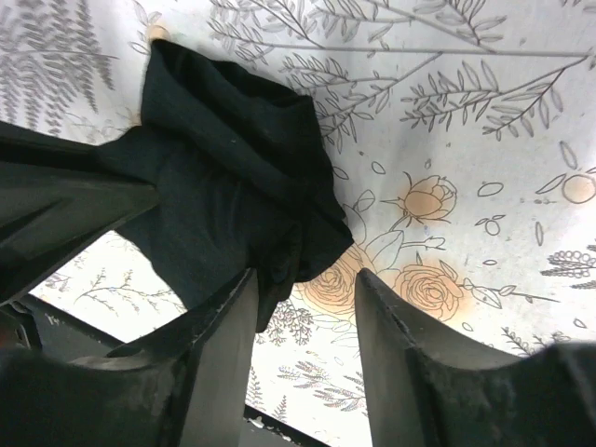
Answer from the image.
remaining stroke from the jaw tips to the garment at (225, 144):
3.9 cm
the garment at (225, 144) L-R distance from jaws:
Left: 3.0 cm
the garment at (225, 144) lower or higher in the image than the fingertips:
Higher
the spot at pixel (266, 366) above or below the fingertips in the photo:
Below
